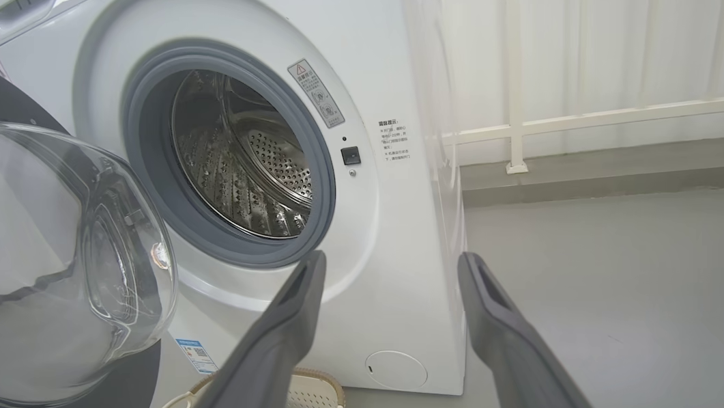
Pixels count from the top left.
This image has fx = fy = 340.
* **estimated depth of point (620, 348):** 54.0 centimetres
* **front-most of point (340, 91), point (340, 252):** point (340, 91)
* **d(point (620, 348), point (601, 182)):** 67.0 centimetres
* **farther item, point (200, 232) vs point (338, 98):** point (200, 232)
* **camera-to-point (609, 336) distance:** 56.6 centimetres
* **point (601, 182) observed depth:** 103.0 centimetres
